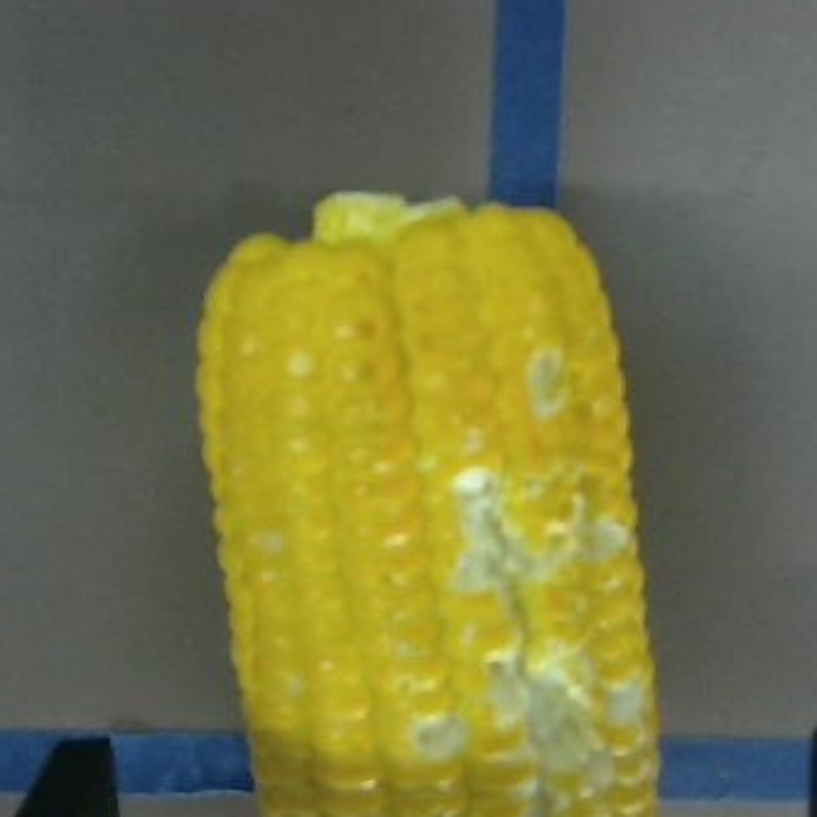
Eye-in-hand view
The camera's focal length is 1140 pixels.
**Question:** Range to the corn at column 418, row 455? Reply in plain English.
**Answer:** Its depth is about 13.3 cm.

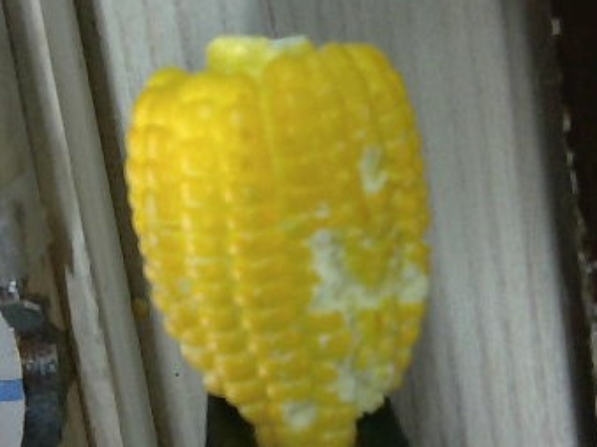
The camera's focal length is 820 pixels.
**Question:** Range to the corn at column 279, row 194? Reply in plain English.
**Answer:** Its depth is about 12.4 cm.

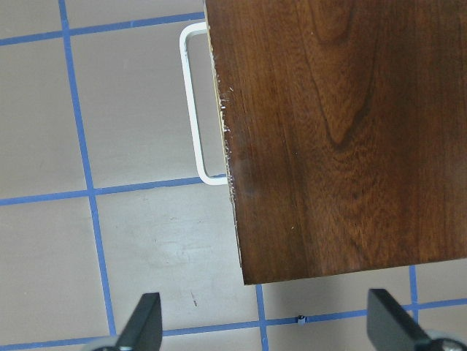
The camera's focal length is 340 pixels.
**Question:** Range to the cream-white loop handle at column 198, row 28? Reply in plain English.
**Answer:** Its depth is about 34.3 cm.

